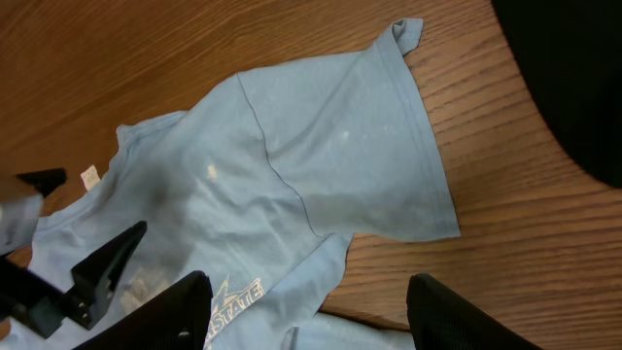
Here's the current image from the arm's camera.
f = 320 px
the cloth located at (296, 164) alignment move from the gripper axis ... 0.4 in left, 1.6 in down.
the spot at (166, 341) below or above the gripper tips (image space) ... Below.
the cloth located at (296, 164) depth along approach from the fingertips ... 7.5 in.
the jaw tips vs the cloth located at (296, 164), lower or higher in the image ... Lower.
